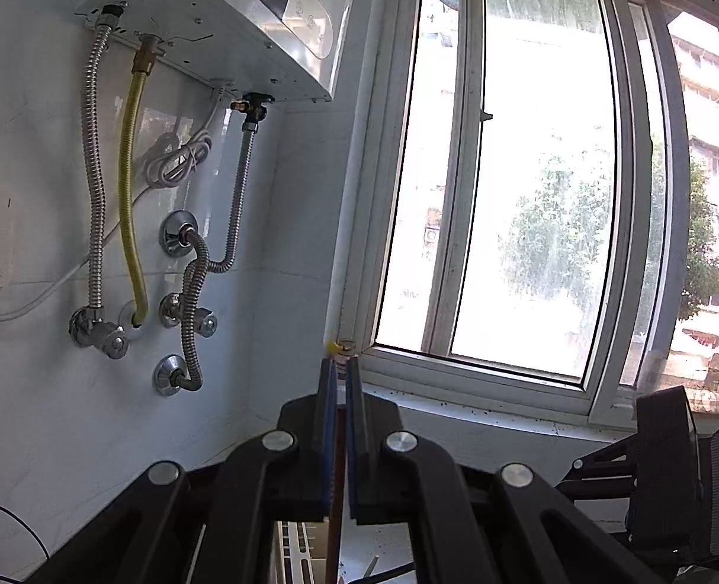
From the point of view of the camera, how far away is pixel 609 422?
531 millimetres

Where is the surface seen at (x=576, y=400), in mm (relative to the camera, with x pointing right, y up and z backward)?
(407, -204, -575)

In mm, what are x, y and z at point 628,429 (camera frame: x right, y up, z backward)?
(507, -259, -513)

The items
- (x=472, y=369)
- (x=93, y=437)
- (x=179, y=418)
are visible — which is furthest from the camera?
(x=472, y=369)

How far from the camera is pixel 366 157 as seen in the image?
0.644 meters

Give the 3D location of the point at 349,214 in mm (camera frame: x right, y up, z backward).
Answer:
(-18, 137, -634)

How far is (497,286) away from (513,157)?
252 mm

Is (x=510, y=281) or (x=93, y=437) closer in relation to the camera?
(x=93, y=437)

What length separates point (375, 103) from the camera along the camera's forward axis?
2.075 ft

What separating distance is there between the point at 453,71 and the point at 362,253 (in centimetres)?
42.3

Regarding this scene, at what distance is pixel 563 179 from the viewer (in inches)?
23.81

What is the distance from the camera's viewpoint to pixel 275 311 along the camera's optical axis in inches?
25.68

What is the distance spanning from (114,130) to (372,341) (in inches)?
21.87

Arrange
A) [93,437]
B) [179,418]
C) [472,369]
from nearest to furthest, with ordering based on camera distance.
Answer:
[93,437]
[179,418]
[472,369]

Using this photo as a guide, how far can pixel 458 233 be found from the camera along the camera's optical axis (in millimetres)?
662

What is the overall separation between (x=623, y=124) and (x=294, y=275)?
68.7 cm

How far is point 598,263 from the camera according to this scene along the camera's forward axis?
59.6 centimetres

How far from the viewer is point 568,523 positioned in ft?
0.172

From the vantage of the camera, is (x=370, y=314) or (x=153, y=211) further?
(x=370, y=314)

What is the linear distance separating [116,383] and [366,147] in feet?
1.858

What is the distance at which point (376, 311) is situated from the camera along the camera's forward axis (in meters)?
0.686

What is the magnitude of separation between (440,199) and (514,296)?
23.2cm

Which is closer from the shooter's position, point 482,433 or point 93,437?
point 93,437
